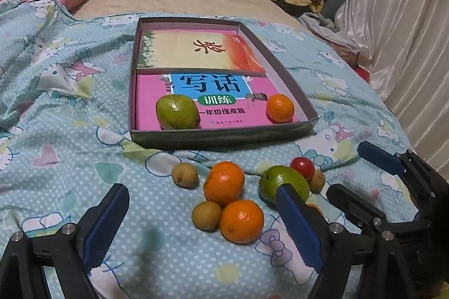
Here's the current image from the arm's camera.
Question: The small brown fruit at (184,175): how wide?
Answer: 1.0 inches.

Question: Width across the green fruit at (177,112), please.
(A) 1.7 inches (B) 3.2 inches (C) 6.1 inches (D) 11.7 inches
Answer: (A)

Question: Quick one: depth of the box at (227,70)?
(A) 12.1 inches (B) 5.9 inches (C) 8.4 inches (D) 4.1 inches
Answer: (A)

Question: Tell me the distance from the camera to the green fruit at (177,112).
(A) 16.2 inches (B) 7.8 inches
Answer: (B)

